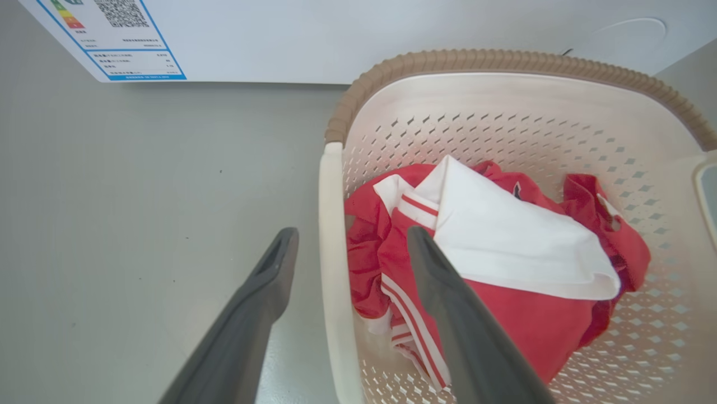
Input: Of the surface at <568, 316> and the surface at <257, 127>, which is a longer way from the camera?
Output: the surface at <257, 127>
Input: Is the surface at <597, 198> in excess of 20 in from the lens? Reply YES or NO.
Output: NO
Input: camera to the surface at <467, 238> distance pls
Report lengths in inches.
Output: 7.3 in, roughly.
Input: What's the depth to the surface at <292, 174>? Report lengths in inches.
Output: Approximately 10.9 in.
